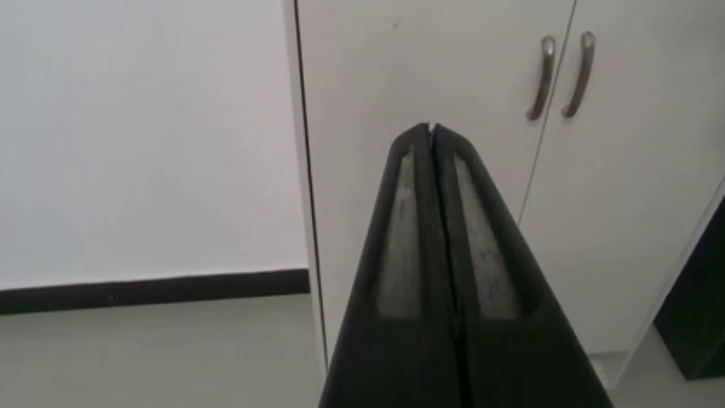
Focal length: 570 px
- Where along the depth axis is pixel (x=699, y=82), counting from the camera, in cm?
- ~45.9 cm
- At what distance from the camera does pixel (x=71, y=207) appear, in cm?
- ~80.4 cm
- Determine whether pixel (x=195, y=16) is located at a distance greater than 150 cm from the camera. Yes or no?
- No
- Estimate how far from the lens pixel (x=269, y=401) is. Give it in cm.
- ~84.6 cm
